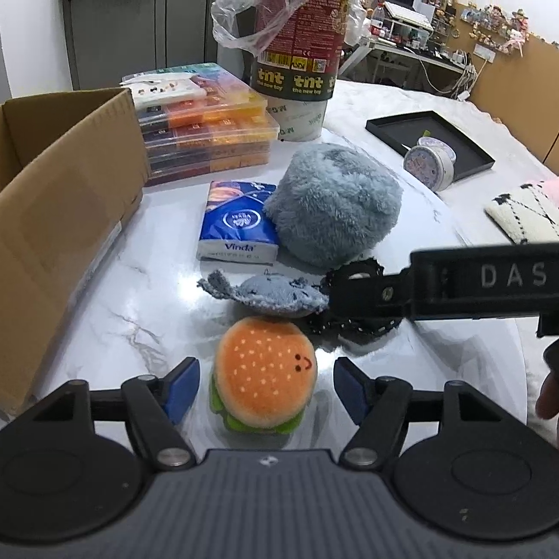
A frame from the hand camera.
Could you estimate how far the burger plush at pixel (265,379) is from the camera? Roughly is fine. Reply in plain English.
From the viewpoint of this photo, the burger plush at pixel (265,379) is 0.13 metres away.
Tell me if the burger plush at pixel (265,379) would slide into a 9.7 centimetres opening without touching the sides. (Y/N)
Y
